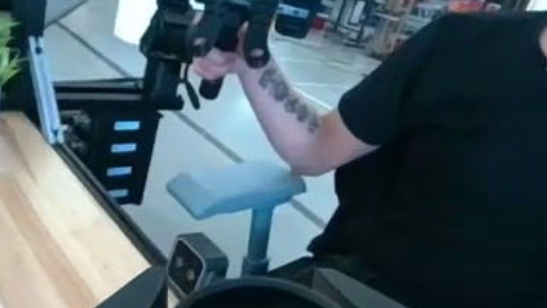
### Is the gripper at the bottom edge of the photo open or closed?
The gripper appears to be open, with its two dark fingers set apart.

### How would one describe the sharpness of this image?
Somewhat soft and blurry

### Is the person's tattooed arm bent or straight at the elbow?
Bent at the elbow

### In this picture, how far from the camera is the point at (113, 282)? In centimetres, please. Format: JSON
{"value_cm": 42.0}

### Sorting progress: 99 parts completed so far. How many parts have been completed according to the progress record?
99 parts

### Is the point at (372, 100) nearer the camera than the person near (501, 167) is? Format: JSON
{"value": false}

